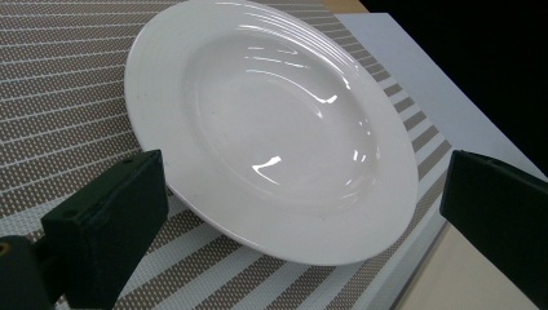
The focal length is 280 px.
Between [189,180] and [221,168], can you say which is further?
[221,168]

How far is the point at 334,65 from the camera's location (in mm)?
256

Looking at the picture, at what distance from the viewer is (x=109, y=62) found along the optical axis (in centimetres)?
18.7

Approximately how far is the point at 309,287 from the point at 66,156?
0.15m

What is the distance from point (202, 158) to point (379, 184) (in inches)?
4.99

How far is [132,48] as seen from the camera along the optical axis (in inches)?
6.09

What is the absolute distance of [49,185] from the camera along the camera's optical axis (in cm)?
13.5

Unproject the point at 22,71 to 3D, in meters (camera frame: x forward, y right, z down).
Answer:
(0.158, -0.143, -0.047)

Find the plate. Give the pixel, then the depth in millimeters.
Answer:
(272, 129), 215 millimeters

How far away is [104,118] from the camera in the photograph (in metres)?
0.17

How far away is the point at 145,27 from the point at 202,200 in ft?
0.37

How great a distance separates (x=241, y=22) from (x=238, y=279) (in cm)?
18.7

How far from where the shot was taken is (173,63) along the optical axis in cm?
17.1

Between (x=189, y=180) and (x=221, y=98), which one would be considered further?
(x=221, y=98)

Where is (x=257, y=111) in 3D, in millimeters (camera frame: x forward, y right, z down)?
(216, -12, -33)

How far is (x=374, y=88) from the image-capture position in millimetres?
256

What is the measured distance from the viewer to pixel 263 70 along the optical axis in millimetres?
236

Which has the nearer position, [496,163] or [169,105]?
[496,163]
